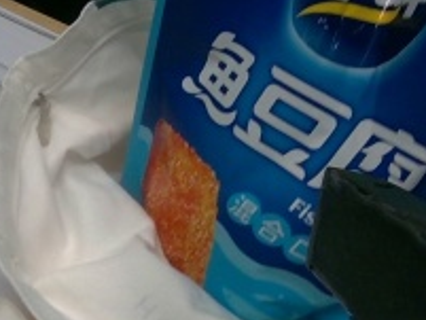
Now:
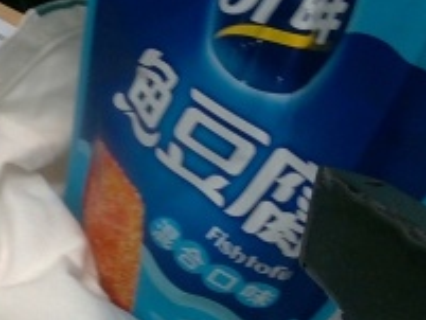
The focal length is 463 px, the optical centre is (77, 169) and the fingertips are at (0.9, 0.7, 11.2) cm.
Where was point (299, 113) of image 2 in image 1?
[384, 85]
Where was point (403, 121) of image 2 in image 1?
out of view
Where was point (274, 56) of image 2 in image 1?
[358, 32]
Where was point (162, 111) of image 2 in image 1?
[238, 90]
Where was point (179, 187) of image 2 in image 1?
[257, 163]
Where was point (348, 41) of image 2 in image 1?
out of view
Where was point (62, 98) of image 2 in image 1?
[116, 89]
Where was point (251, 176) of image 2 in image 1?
[335, 149]
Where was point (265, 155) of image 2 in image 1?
[349, 128]
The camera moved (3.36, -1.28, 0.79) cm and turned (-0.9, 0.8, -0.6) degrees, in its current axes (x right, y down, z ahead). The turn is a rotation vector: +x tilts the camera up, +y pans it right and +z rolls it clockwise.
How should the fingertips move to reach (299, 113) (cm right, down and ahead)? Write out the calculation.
Same point in image 1: (384, 85)
Lens distortion: small
Without the rotation = (384, 85) rotated by (0.9, -0.8, 0.6) degrees = (377, 81)
Shift in x = 377 - 299 = 78 px
Pixels from centre = 377 - 77 = 300 px
Depth = (focal length * move right - pixels from centre * move ahead) / shift = (463 * 3.36 - 300 * 0.79) / 78 = (1555.68 - 237) / 78 = 1318.68 / 78 = 16.9 cm
Right of the camera = (x - centre x) * depth / focal length = (299 - 77) * 16.9 / 463 = 8.1 cm
Down from the camera = (y - centre y) * depth / focal length = (113 - 169) * 16.9 / 463 = -2.0 cm
From the fingertips = (right, down, depth) - fingertips = (8.1, -2.0, 16.9) - (0.9, 0.7, 11.2) = (7.2, -2.7, 5.7) cm
Between the fingers? no
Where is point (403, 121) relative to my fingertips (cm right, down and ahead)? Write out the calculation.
Same point in image 1: out of view, so can't triangulate
Estimated depth ~ 13.5 cm
Right of the camera = (x - centre x) * depth / focal length = (403 - 77) * 13.5 / 463 = 9.5 cm
Down from the camera = (y - centre y) * depth / focal length = (121 - 169) * 13.5 / 463 = -1.4 cm
From the fingertips = (right, down, depth) - fingertips = (9.5, -1.4, 13.5) - (0.9, 0.7, 11.2) = (8.6, -2.1, 2.3) cm
Between the fingers? no
